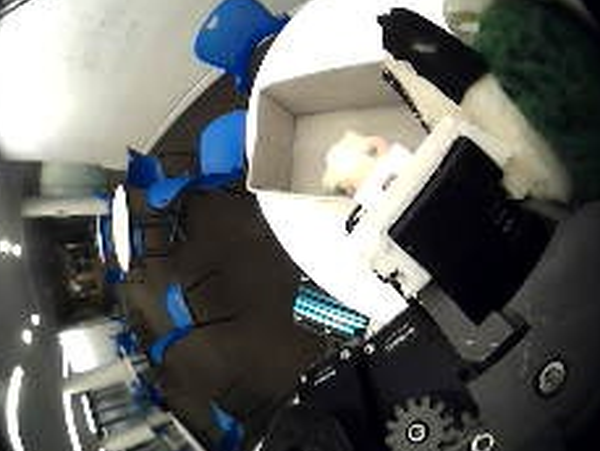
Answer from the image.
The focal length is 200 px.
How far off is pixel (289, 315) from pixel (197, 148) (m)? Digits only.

2.08

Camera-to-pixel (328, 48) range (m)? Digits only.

0.42

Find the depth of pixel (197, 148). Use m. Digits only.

2.07

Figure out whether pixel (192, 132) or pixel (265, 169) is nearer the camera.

pixel (265, 169)

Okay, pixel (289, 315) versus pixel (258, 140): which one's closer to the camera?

pixel (258, 140)

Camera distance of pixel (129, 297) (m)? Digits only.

4.32

